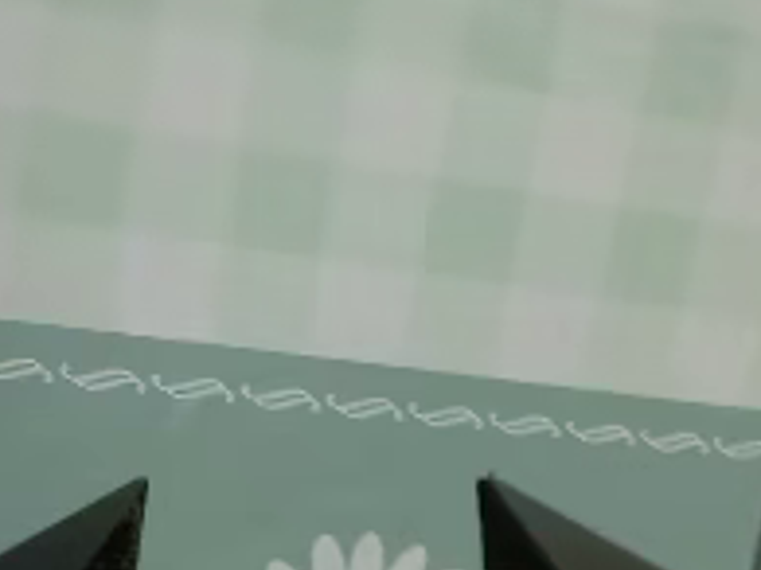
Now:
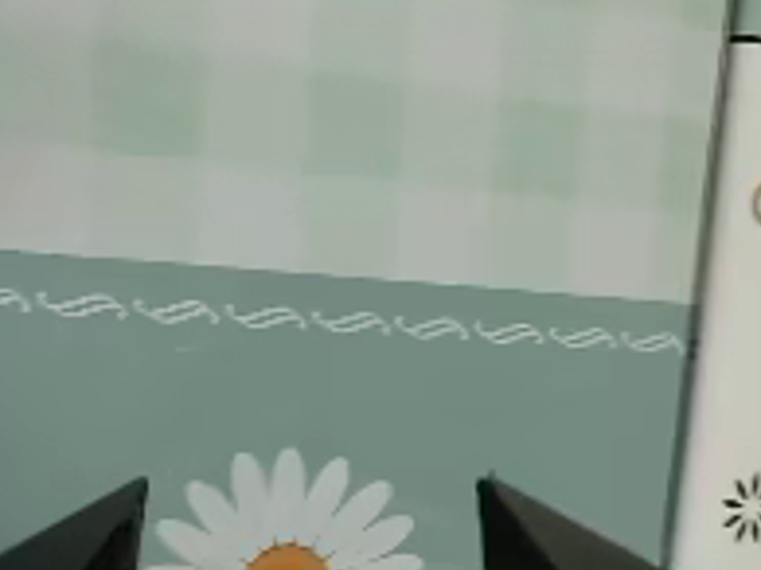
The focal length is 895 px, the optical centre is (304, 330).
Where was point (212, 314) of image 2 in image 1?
[314, 402]
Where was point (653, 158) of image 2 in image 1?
[753, 268]
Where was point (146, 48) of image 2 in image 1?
[268, 151]
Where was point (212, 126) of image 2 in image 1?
[325, 225]
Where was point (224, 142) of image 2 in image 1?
[335, 240]
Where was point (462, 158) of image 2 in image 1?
[562, 262]
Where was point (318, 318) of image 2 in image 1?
[414, 410]
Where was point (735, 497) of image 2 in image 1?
out of view
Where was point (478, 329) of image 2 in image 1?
[570, 428]
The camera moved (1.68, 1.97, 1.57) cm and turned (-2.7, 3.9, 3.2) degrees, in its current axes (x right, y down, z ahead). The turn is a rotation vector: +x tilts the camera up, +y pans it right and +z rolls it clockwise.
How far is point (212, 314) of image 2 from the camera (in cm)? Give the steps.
Match in image 1: (314, 402)
Lens distortion: small
With the camera's turn undone = (314, 402) rotated by (2.7, -3.9, -3.2) degrees = (256, 361)
Parallax in y = 361 - 314 = 47 px
Pixels from centre = 361 - 330 = 31 px
Depth = (focal length * move down - pixels from centre * move ahead) / parallax = (895 * 1.97 - 31 * 1.57) / 47 = (1763.15 - 48.67) / 47 = 1714.48 / 47 = 36.5 cm
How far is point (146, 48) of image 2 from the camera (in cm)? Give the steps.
Match in image 1: (268, 151)
Lens distortion: small
With the camera's turn undone = (268, 151) rotated by (2.7, -3.9, -3.2) degrees = (195, 110)
Parallax in y = 110 - 48 = 62 px
Pixels from centre = 110 - 330 = -220 px
Depth = (focal length * move down - pixels from centre * move ahead) / parallax = (895 * 1.97 - (-220) * 1.57) / 62 = (1763.15 - (-345.4)) / 62 = 2108.55 / 62 = 34.0 cm
